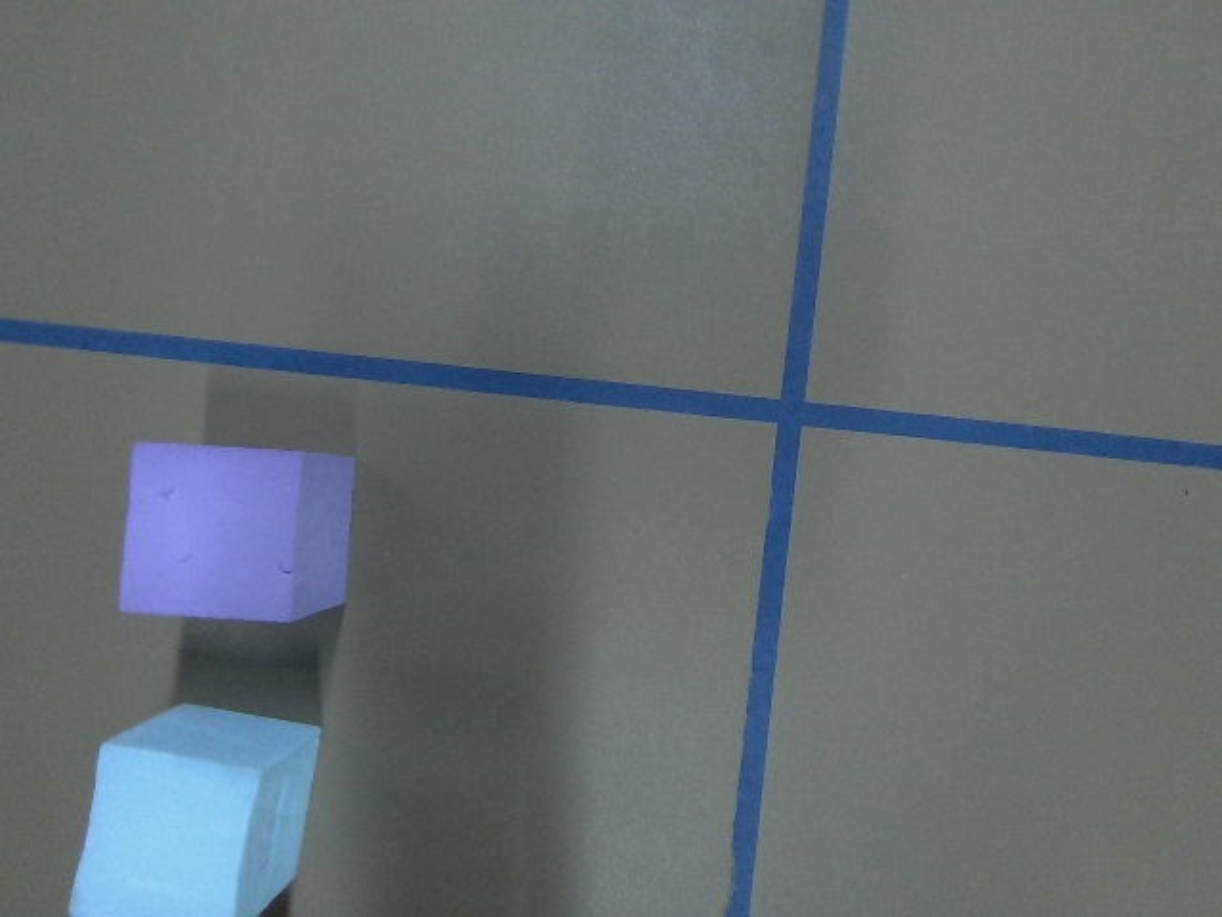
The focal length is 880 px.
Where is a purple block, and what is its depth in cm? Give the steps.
Position in the image: (233, 532)
Edges: (127, 527), (348, 541)
Size in pixels = √((348 - 127)² + (541 - 527)²) = 221 px
Real size ≈ 8.0 cm
Distance = focal length · real size / size in pixels = 880 · 8.0 / 221 = 31.9 cm
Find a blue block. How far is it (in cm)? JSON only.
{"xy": [191, 835], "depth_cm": 28.4}
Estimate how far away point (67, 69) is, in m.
0.369
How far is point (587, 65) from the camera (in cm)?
36.5
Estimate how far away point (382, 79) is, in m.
0.367
